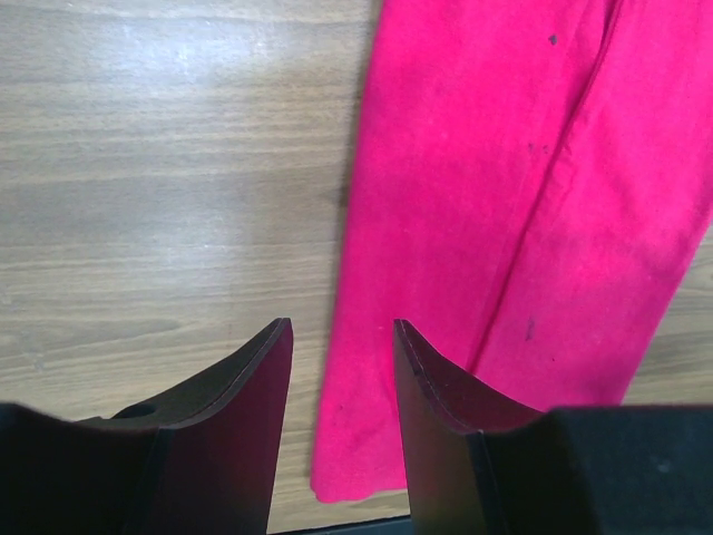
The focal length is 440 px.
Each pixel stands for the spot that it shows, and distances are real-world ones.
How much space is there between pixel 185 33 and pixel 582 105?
193mm

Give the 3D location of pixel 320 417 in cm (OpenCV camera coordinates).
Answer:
(-2.5, 9.1, 27.6)

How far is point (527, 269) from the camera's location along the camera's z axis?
255 millimetres

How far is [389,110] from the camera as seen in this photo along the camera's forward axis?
20.9 cm

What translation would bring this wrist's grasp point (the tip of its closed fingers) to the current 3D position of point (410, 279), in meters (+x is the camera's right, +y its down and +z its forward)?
(0.035, -0.015, 0.097)

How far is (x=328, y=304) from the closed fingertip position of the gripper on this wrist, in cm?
10.1

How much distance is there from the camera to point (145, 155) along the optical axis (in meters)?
0.203

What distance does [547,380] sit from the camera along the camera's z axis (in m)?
0.294

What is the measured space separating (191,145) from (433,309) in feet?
0.514

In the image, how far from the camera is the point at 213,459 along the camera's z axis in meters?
0.068

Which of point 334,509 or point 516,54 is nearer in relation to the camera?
point 516,54

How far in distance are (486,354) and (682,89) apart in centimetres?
18.0

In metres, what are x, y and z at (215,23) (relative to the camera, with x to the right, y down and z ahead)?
(-0.062, -0.108, 0.188)

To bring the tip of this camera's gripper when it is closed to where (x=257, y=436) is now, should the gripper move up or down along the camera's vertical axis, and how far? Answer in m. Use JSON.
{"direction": "down", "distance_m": 0.017}

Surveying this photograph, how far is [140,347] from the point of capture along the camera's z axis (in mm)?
241

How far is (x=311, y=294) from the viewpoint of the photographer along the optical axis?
0.245m

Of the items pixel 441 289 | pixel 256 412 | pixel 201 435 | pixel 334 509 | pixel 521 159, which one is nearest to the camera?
pixel 201 435

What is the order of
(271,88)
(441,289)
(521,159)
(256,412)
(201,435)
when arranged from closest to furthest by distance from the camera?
(201,435)
(256,412)
(271,88)
(521,159)
(441,289)

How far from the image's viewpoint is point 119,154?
20.1 cm

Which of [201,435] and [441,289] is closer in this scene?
[201,435]

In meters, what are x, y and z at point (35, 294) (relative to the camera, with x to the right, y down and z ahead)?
(-0.166, 0.011, 0.220)

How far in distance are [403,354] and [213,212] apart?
14.8cm

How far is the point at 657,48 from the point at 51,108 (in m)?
0.292

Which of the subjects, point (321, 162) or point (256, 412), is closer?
point (256, 412)

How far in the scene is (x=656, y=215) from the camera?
256 millimetres

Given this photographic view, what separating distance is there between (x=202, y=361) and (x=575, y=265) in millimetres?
227

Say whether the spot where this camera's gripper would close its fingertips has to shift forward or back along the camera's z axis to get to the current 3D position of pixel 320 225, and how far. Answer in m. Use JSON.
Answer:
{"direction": "forward", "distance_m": 0.081}
